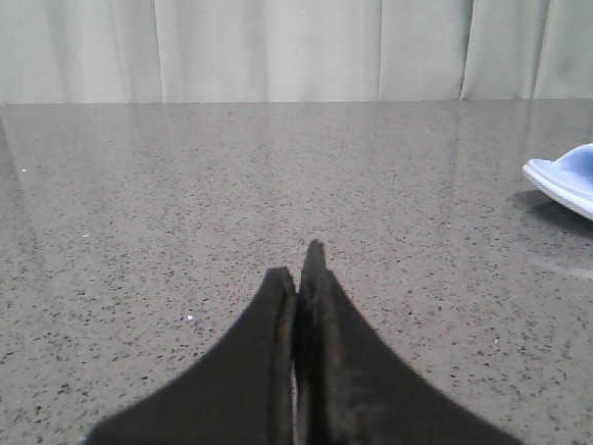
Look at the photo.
At what distance from the camera does the spot at 197,405 appear? I need it in millimetres. A rough figure will do. Answer in JSON.
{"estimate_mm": 65}
what depth is the spot at 258,184 at
I need it in millimetres. A rough figure will do. Answer in JSON.
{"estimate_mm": 439}
Could you estimate how far the point at 591,180 is from the camera? I need it in millimetres. A rough figure will do. Answer in JSON.
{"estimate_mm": 372}
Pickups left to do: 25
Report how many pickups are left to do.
There are 25 pickups left to do.
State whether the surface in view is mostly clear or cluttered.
It is mostly clear.
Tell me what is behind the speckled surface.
A white panelled wall.
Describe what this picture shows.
A mostly bare, speckled grey surface stretches back to a white panelled wall, with a white and pale blue object partly visible at the right edge and dark gripper tips at the bottom.
How far from the spot at 197,405 is the spot at 3,394? I need it in millimetres. A rough figure will do. Answer in JSON.
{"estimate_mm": 203}
